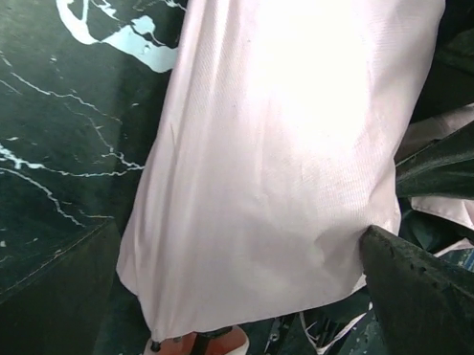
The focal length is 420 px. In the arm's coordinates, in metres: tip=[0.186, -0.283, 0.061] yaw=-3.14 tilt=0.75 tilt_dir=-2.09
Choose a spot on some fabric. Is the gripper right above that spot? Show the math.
Fabric: pixel (266, 188)
Spot straight below the gripper: (236, 229)
Error right in the image ≈ 0.001 m
Error up in the image ≈ 0.020 m
Image right, in the arm's axes = (cos(yaw), sin(yaw)) = (cos(-3.14), sin(-3.14)) = (-1.000, -0.002)
Image up, in the arm's axes = (-sin(yaw), cos(yaw)) = (0.002, -1.000)
Move = error right × image right + error up × image up = 0.001 × (-1.000, -0.002) + 0.020 × (0.002, -1.000) = (-0.001, -0.020) m
Goal = tip + move = (0.186, -0.283) + (-0.001, -0.020) = (0.185, -0.303) m
Distance to move = √((-0.001)² + (-0.020)²) = 0.02002 m
Lined up (within 0.02 m)? 0.02002 ≥ 0.02, so no
